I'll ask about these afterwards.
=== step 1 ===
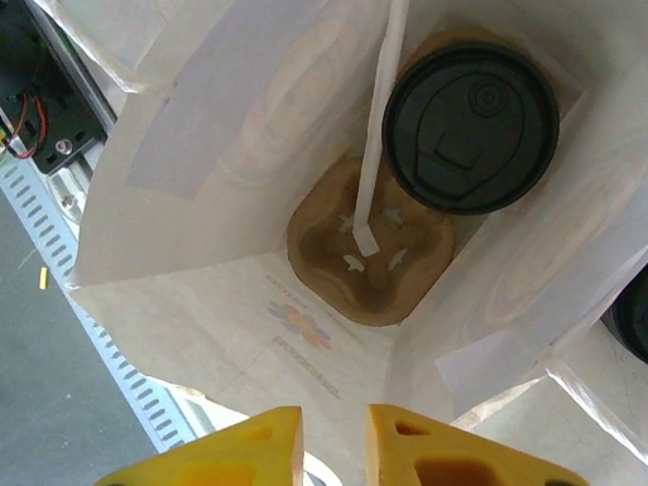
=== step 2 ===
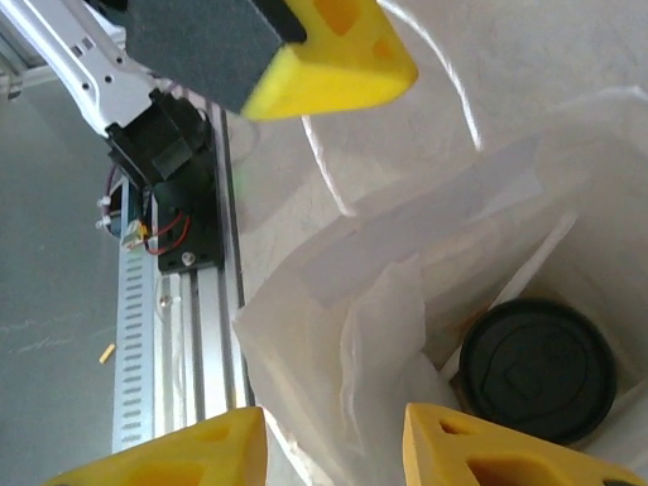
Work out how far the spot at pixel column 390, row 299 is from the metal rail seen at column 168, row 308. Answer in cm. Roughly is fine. roughly 32 cm
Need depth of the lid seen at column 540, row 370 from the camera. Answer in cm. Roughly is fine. Roughly 29 cm from the viewpoint.
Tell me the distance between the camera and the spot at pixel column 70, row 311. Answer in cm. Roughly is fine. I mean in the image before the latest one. Roughly 46 cm from the viewpoint.
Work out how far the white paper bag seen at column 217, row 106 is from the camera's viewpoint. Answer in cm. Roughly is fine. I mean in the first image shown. Looks like 18 cm.
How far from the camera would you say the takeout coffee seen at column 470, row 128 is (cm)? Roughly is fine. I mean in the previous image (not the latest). Around 24 cm.
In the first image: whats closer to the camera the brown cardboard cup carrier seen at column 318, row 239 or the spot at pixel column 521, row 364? The spot at pixel column 521, row 364 sits closer.
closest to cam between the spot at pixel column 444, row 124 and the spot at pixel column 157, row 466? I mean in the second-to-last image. Looks like the spot at pixel column 157, row 466.
